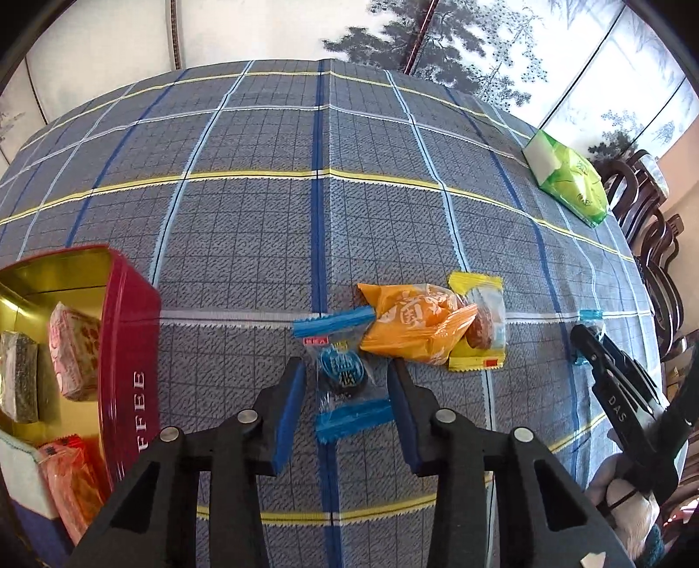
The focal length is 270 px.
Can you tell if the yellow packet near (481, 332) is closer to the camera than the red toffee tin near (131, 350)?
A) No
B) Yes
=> A
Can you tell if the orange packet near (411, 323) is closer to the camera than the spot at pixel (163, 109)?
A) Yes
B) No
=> A
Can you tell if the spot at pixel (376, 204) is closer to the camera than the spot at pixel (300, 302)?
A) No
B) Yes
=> A
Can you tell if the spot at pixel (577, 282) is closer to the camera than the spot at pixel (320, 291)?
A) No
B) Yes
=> A
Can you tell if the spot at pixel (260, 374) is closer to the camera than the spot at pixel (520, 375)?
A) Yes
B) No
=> A
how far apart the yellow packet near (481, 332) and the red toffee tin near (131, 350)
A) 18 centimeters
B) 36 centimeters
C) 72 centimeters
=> A
